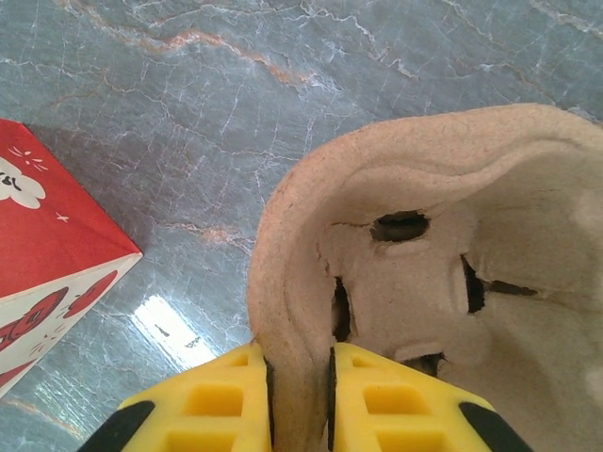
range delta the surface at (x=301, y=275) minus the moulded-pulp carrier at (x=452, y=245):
-3.5 centimetres
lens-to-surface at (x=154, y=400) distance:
6.3 centimetres
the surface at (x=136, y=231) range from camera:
22.4 centimetres
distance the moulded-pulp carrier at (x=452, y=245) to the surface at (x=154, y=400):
10.2 centimetres
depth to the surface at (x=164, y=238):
22.3 centimetres
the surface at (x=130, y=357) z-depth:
23.4 centimetres
